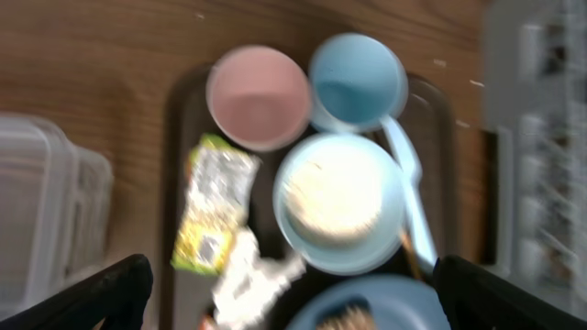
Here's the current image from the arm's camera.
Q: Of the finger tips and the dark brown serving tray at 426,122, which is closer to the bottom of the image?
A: the finger tips
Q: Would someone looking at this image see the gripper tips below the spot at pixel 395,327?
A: no
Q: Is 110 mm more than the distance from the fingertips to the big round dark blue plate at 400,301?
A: no
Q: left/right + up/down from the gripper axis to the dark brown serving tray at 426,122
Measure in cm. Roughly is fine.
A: right by 15 cm, down by 3 cm
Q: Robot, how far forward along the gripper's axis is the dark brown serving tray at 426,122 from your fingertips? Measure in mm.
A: around 246 mm
